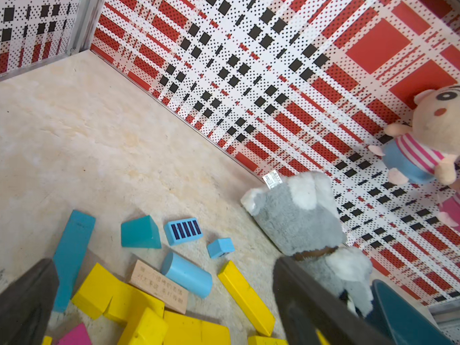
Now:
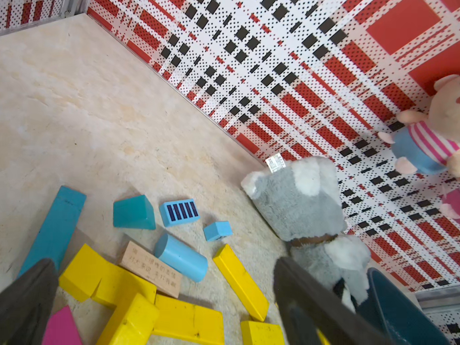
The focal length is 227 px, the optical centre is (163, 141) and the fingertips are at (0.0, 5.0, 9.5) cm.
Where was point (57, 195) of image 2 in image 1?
[69, 219]
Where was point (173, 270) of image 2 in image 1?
[179, 287]
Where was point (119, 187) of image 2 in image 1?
[126, 209]
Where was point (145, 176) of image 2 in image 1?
[149, 198]
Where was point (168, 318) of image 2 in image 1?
[176, 333]
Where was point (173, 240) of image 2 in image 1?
[179, 257]
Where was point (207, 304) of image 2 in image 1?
[213, 320]
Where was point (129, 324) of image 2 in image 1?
[140, 337]
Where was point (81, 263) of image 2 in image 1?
[93, 281]
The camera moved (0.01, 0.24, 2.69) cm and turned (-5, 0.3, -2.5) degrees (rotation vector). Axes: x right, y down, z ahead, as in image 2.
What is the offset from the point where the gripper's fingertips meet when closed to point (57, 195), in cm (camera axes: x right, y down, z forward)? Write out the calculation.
Same point in image 1: (69, 219)
Lens distortion: small, but non-square pixels can throw off triangulation
Estimated depth ≈ 23.7 cm
Right of the camera ≈ -11.1 cm
Down from the camera ≈ 5.3 cm
Offset = (right, down, depth) - fingertips = (-11.1, 5.3, 23.7) - (0.0, 5.0, 9.5) = (-11.1, 0.3, 14.2) cm
Would closing now pinch that exact spot? no
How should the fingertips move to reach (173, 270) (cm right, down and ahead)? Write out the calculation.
Same point in image 1: (179, 287)
Lens distortion: small
With the camera's turn undone = (179, 287) rotated by (5, -0.3, 2.5) degrees = (171, 261)
Disparity in y = 261 - 270 = -9 px, too small to triangulate
Estimated depth ≈ 26.2 cm
Right of the camera ≈ 1.2 cm
Down from the camera ≈ 14.0 cm
Offset = (right, down, depth) - fingertips = (1.2, 14.0, 26.2) - (0.0, 5.0, 9.5) = (1.2, 9.0, 16.7) cm
Would closing now pinch that exact spot? no
